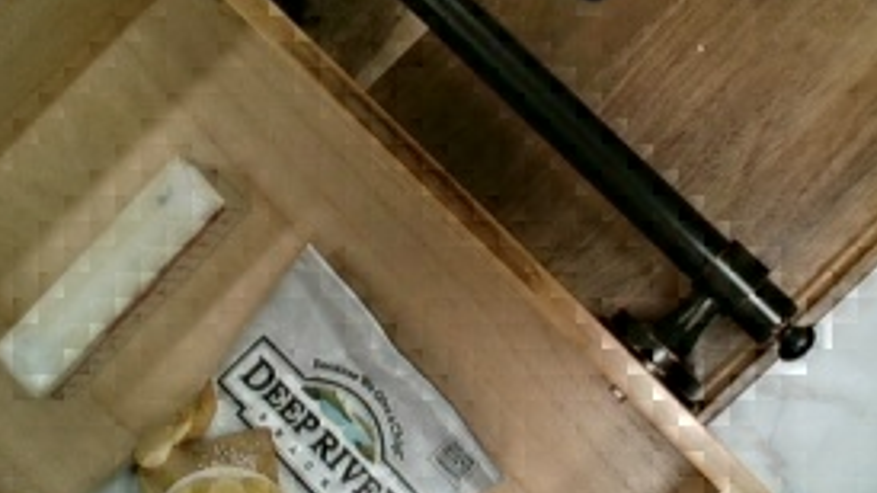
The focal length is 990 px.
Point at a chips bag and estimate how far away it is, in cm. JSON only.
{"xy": [292, 452], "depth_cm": 41.1}
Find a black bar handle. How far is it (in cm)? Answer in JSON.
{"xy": [548, 104], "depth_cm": 39.1}
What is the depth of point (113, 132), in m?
0.463
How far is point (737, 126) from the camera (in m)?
0.457
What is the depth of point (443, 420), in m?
0.422
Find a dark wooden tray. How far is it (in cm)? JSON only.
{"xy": [756, 68], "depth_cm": 45.8}
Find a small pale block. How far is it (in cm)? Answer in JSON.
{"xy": [107, 280], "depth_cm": 42.4}
